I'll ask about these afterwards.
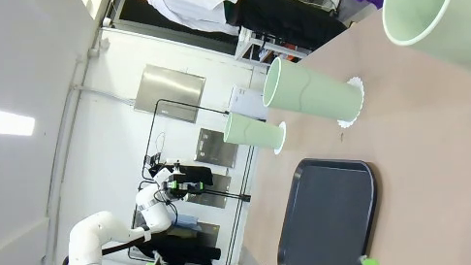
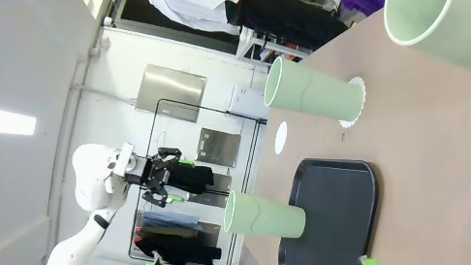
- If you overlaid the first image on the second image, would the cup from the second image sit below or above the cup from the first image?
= below
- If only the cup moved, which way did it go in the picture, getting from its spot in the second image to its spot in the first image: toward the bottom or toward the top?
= toward the top
